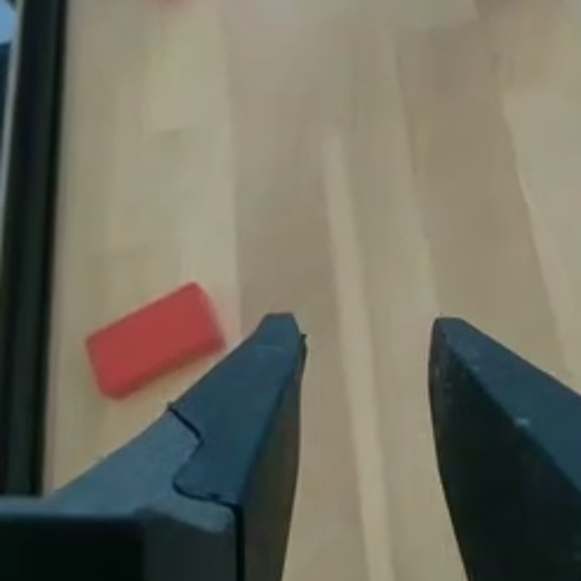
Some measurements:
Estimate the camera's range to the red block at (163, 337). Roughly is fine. 14 inches.
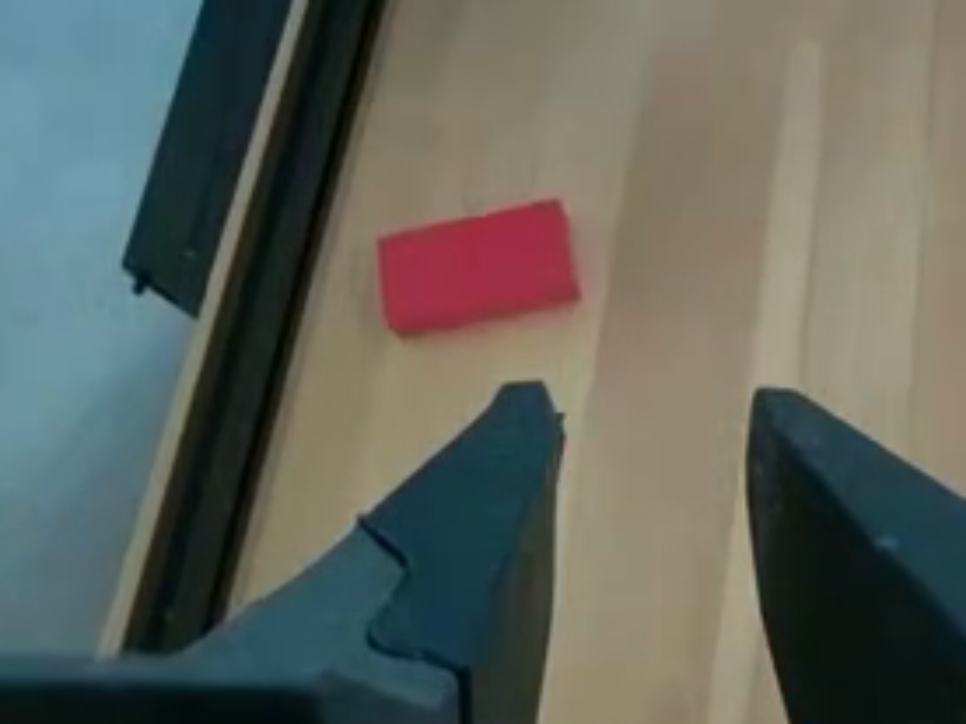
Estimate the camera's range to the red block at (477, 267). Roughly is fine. 14 inches.
